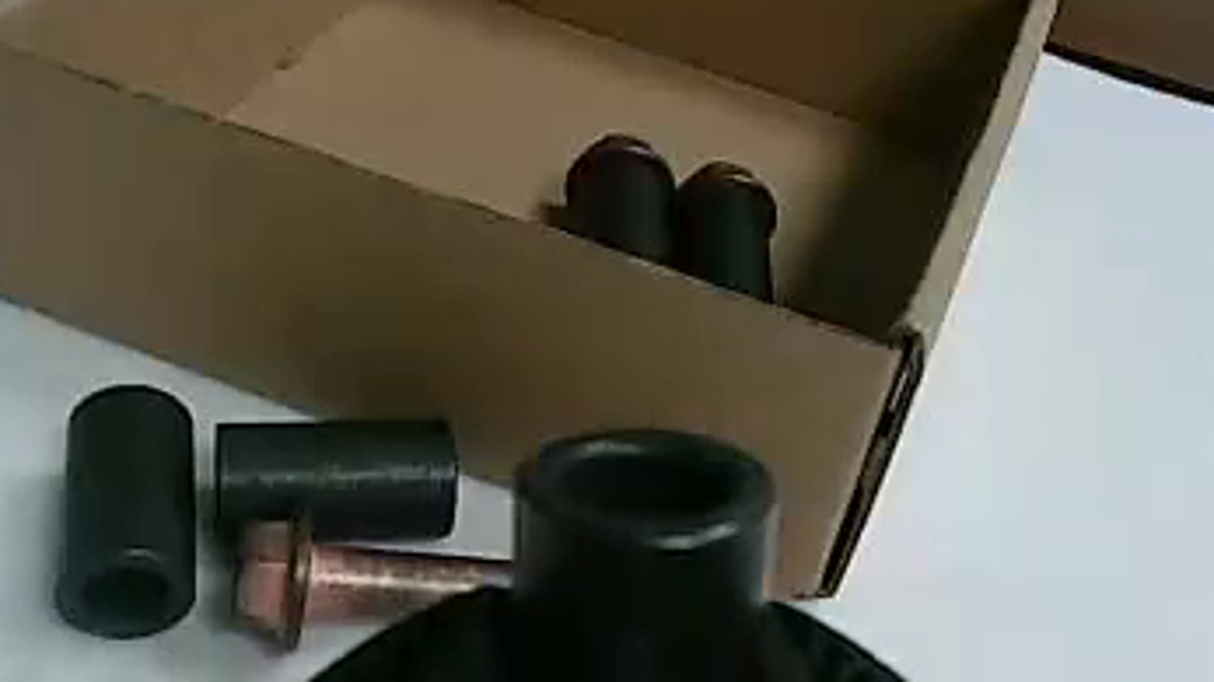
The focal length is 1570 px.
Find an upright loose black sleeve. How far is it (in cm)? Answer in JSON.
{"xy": [131, 515], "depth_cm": 21.6}
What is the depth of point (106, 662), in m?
0.213
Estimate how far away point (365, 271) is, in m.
0.250
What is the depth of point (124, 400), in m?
0.235
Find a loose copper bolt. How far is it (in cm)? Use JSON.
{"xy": [376, 575], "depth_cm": 22.7}
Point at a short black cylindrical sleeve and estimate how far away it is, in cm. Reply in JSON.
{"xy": [641, 620], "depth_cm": 12.0}
